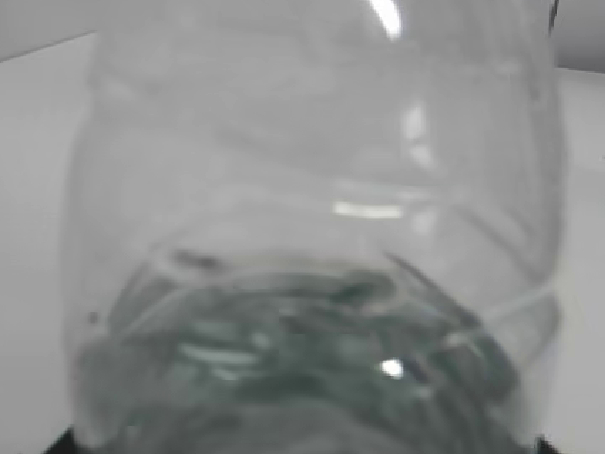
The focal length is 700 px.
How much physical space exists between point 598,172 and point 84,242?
0.272 m

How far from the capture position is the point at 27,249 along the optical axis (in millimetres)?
279

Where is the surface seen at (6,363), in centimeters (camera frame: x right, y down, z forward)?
(-9.2, 4.3, 21.5)

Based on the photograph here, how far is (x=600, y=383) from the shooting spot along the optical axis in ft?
0.742

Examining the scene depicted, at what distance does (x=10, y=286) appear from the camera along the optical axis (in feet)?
0.834

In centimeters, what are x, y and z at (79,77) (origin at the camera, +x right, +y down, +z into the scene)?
(-16.3, -10.9, 50.9)

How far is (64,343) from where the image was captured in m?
0.228

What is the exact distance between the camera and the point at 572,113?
0.483 metres

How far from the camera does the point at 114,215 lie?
309 mm

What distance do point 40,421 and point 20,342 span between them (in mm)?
41

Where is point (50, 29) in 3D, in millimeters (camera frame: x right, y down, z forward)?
(-208, -163, 579)

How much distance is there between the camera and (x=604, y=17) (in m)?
0.606

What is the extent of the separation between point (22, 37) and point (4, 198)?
0.279 metres

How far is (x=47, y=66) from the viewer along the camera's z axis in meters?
0.530

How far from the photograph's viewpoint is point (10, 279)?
0.850 feet

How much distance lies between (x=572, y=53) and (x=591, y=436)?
19.60 inches
